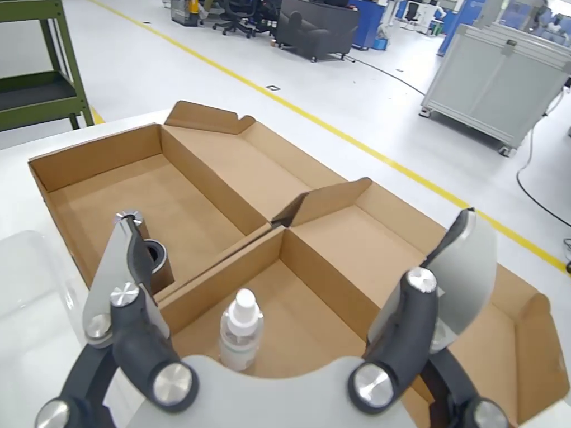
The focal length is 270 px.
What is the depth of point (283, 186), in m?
0.486
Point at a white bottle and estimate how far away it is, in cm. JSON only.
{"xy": [242, 322], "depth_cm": 22.0}
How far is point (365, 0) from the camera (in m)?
3.676
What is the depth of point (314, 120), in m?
2.051
